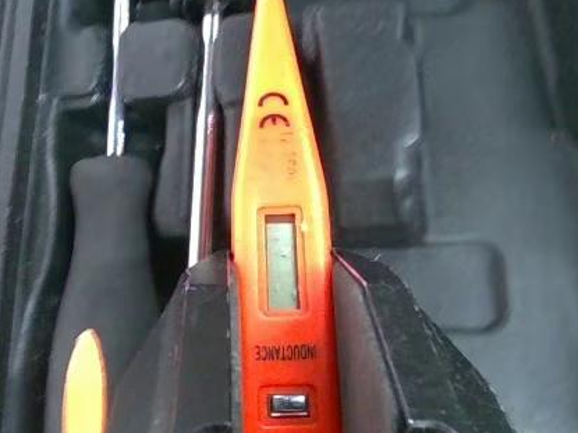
How far is the orange tester screwdriver near x=273, y=170 to the black-and-orange screwdriver near x=88, y=365? roughly 5.5 centimeters
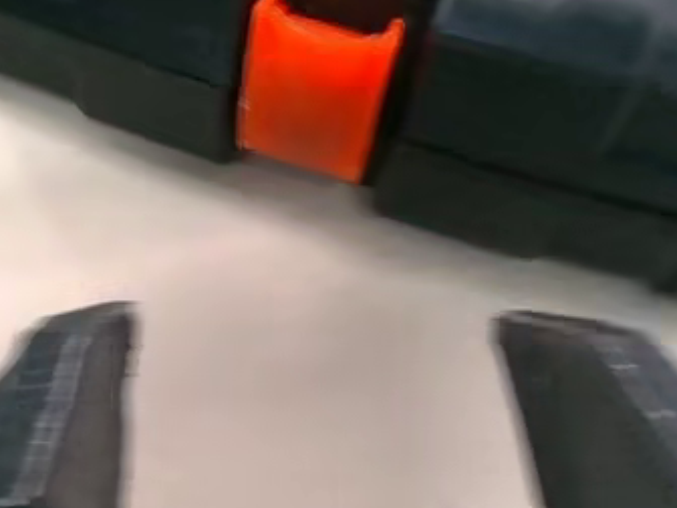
How far is the surface at x=543, y=265 to the latch near x=319, y=83? roughly 7.1 centimeters
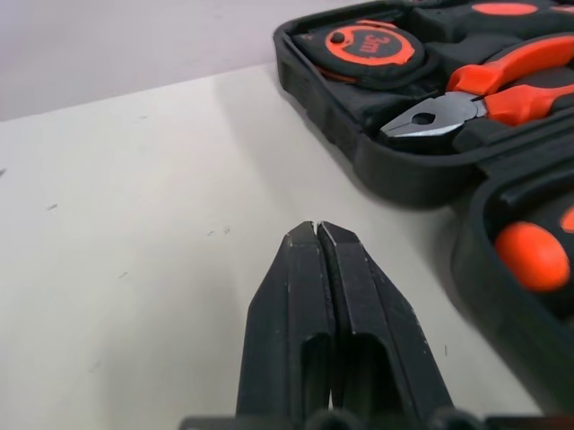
How far is the tape measure near x=368, y=43 to the surface at x=517, y=22? roughly 8.4 centimeters
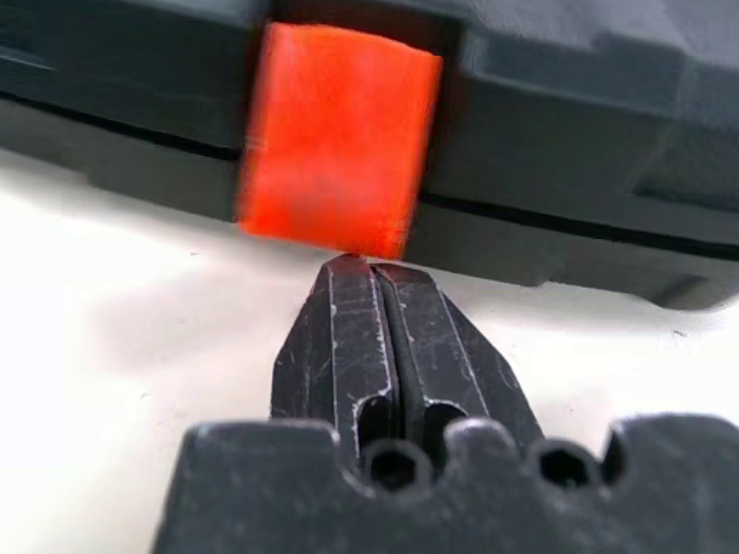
How far is the latch near x=340, y=142 to the surface at x=394, y=112? roughly 1.0 centimeters
